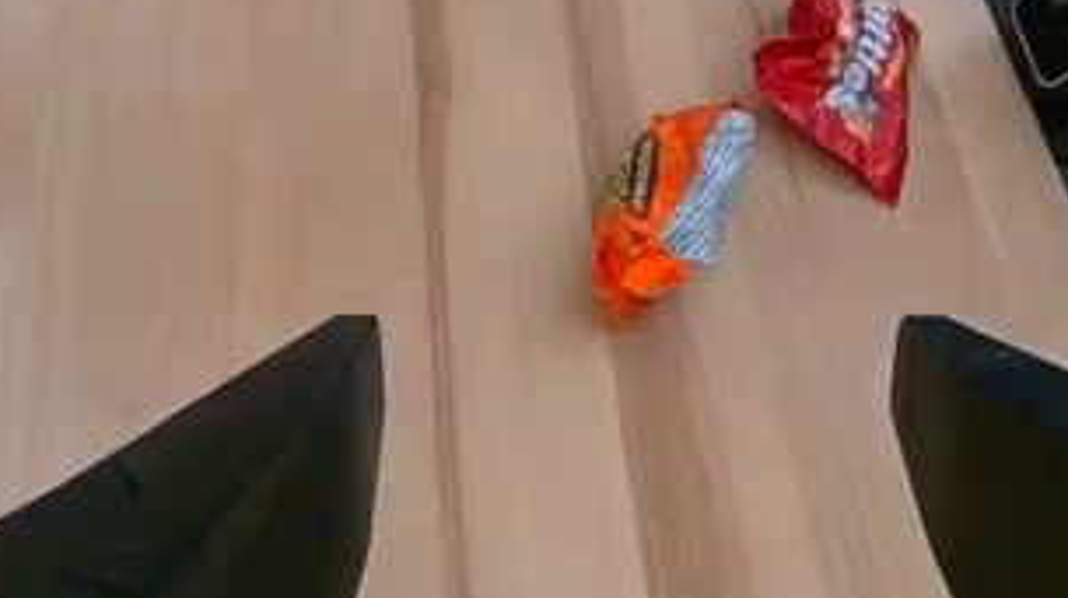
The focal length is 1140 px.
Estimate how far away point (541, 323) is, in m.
0.285
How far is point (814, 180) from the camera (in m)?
0.350
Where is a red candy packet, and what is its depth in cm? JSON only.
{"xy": [835, 68], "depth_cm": 36.1}
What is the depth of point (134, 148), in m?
0.272
